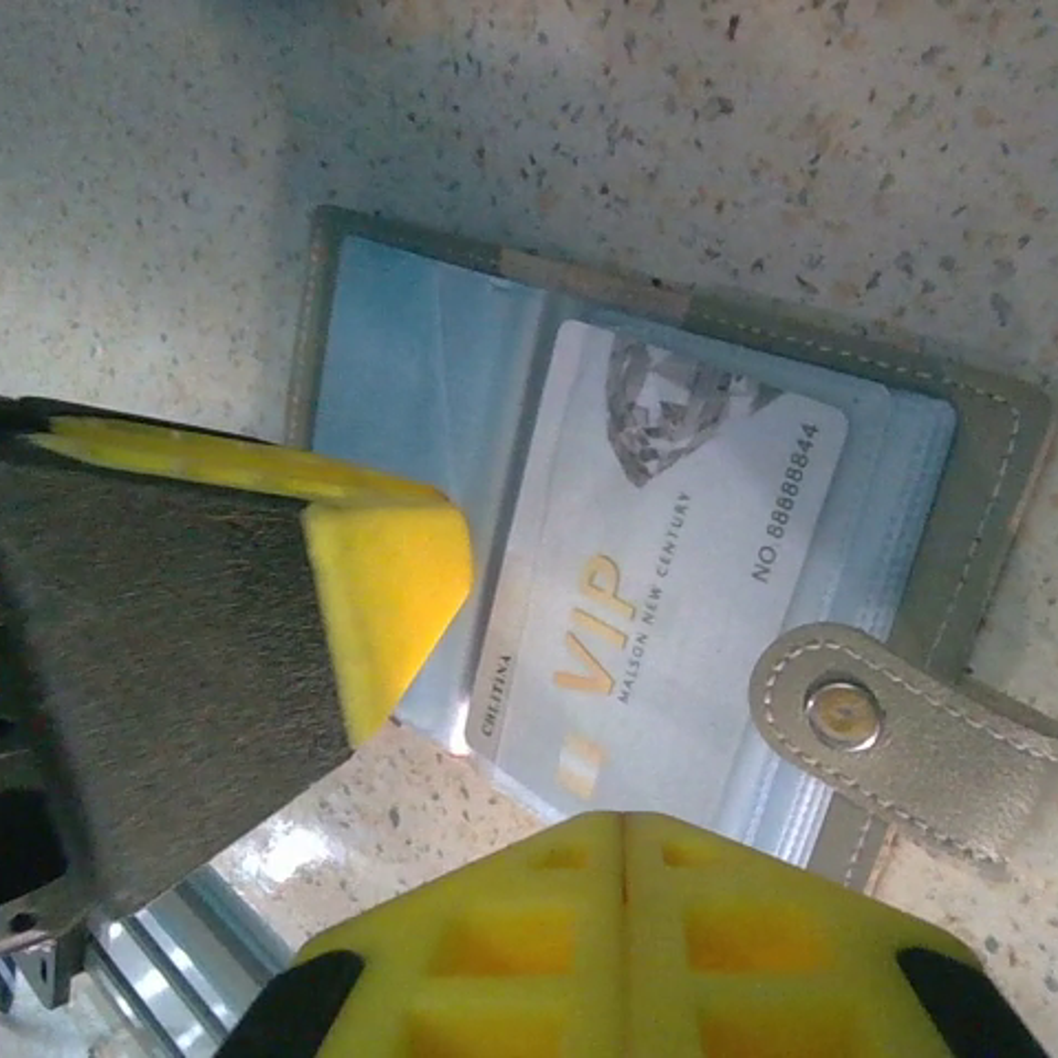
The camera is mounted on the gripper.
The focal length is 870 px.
[request] Which direction should the white credit card seen at (668, 576) be nudged, left or right, to bring it sideways toward the tab clasp in the picture?
A) left
B) right
[reply] B
[request] Would the tab clasp have to move rightward in the image to sit directly above or below the white credit card seen at (668, 576)?
A) yes
B) no
[reply] B
